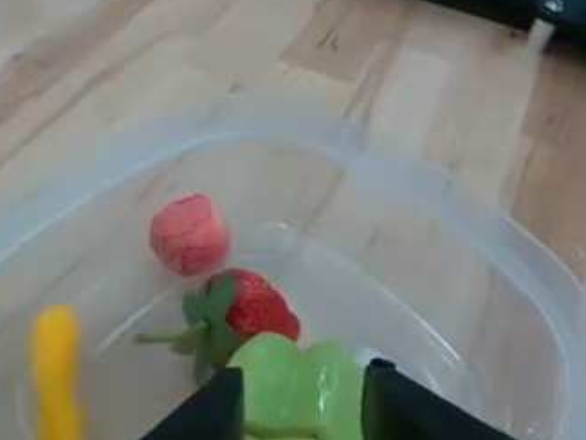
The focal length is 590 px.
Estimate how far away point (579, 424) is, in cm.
20.4
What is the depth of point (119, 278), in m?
0.23
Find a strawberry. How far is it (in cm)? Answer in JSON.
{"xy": [244, 307], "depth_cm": 17.6}
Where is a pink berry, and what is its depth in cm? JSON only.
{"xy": [190, 233], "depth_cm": 20.8}
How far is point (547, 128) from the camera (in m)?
0.30
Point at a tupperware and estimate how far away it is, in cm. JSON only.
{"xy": [529, 347], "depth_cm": 22.1}
